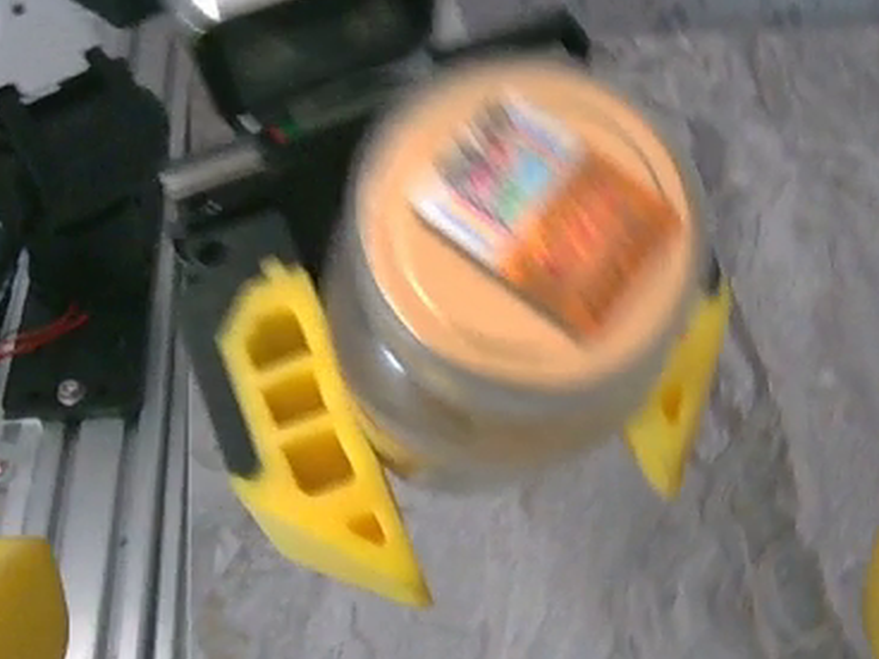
Fingertips: closer than 2 cm to the round lid at x=495, y=154? Format: JSON
Answer: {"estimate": false}
